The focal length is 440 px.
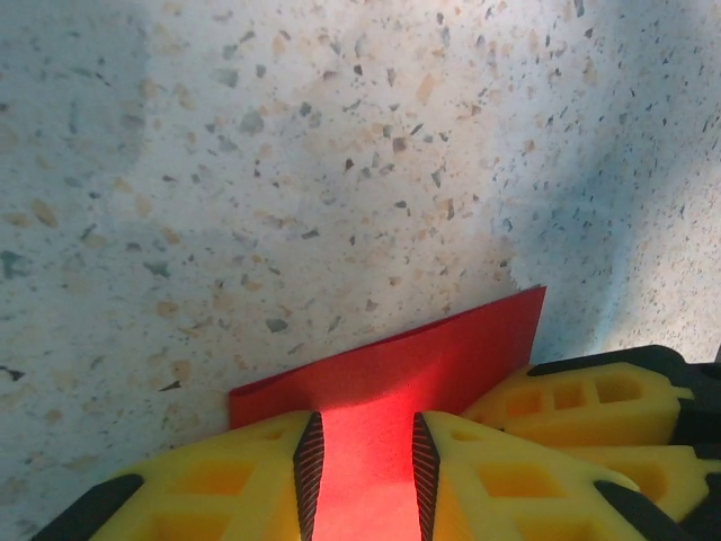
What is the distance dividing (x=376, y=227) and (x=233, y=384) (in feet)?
0.130

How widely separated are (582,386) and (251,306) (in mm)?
91

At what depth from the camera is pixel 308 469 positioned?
0.081 metres

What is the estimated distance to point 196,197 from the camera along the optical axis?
0.065 m

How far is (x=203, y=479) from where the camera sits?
6.8 cm

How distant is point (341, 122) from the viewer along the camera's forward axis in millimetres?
75

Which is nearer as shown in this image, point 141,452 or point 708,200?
point 141,452

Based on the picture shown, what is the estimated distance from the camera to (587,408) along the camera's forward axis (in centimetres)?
10.8

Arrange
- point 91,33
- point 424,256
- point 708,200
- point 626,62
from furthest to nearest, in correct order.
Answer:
1. point 708,200
2. point 626,62
3. point 424,256
4. point 91,33

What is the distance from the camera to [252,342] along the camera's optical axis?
78 mm

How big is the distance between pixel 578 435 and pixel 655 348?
0.112ft

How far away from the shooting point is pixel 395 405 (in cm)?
10.6

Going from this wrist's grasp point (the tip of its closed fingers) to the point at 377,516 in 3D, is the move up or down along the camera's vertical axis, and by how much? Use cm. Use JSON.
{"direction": "down", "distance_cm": 3.2}

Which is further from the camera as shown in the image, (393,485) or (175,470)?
(393,485)

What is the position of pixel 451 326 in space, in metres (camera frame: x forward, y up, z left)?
(0.108, -0.014, -0.022)

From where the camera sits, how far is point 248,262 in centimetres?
7.3

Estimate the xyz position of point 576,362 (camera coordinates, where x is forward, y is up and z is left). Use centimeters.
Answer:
(12.4, -2.6, -6.2)

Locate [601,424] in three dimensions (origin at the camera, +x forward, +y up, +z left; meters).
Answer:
(0.104, -0.037, -0.057)

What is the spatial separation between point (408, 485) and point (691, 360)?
221 millimetres

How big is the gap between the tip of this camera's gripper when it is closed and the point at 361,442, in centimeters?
1.2

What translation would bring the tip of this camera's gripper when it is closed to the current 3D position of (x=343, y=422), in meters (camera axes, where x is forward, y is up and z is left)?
(0.005, 0.000, 0.005)

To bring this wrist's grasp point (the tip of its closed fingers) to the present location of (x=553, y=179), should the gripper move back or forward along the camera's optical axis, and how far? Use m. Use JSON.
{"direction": "forward", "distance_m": 0.023}

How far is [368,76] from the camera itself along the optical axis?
0.246 feet

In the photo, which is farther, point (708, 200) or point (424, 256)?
point (708, 200)

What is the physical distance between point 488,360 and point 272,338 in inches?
2.69

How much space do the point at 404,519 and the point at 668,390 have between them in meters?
0.077

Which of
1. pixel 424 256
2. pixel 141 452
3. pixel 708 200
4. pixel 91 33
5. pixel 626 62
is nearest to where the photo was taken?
pixel 91 33
